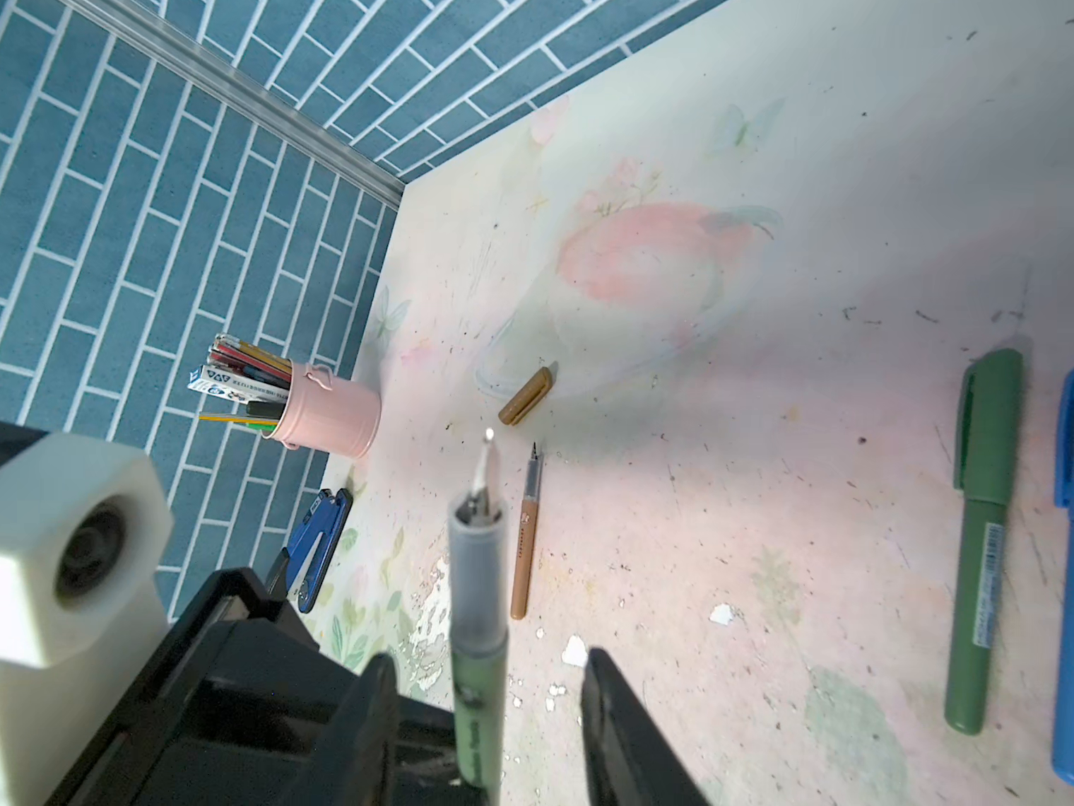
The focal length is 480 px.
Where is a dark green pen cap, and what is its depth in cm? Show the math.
Position in the image: (989, 397)
Edge pixels: (981, 500), (994, 351)
Apparent size = sqrt((994 - 981)^2 + (500 - 351)^2) = 150 px
Physical size: about 5.8 cm
Depth = focal length * physical size / apparent size = 480 * 5.8 / 150 = 18.6 cm
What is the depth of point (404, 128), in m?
0.631
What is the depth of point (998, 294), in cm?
20.6
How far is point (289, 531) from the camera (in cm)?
71.7
